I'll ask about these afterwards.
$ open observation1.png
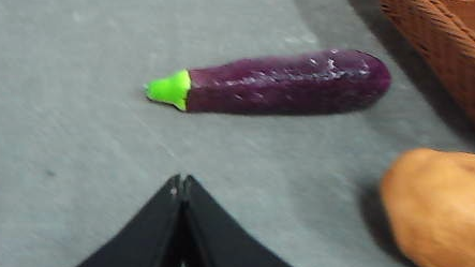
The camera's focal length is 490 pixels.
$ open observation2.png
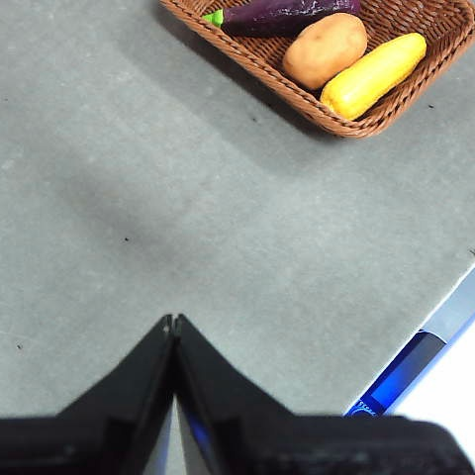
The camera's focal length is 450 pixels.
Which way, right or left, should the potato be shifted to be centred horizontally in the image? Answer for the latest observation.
left
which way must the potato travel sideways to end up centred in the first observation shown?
left
